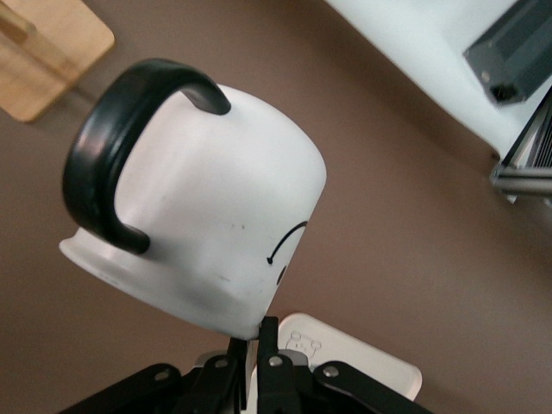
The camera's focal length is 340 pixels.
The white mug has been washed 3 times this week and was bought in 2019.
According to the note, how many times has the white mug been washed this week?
3 times

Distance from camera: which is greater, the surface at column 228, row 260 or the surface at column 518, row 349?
the surface at column 518, row 349

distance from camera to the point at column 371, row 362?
0.584 m

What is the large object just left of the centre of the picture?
A white mug with a black handle

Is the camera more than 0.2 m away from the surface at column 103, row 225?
no

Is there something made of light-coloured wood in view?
Yes, there is a light wooden item in view.

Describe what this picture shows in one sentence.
A black gripper is at the rim of a tilted white mug with a black handle, above a brown surface with a wooden item and a few other objects around it.

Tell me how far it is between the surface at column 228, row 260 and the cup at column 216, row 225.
0.013 m

